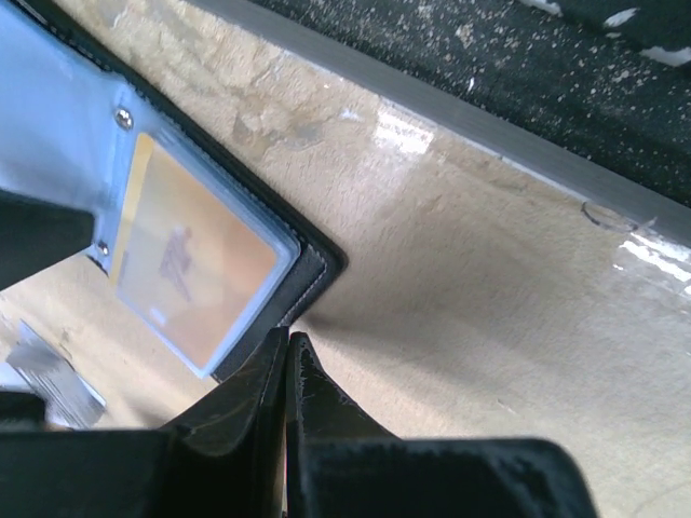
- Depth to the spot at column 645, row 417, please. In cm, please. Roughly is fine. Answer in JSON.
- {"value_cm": 11}
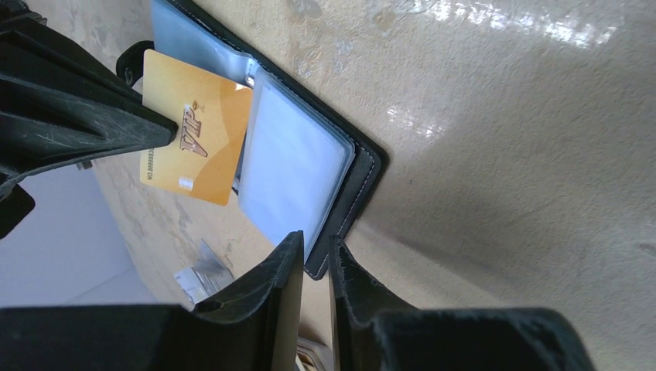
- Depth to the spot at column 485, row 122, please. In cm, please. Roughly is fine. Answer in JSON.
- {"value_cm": 10}
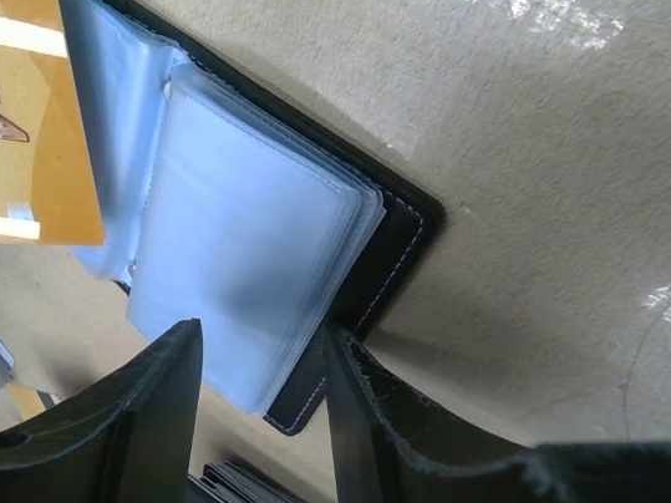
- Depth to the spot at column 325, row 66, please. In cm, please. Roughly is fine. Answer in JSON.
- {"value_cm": 12}
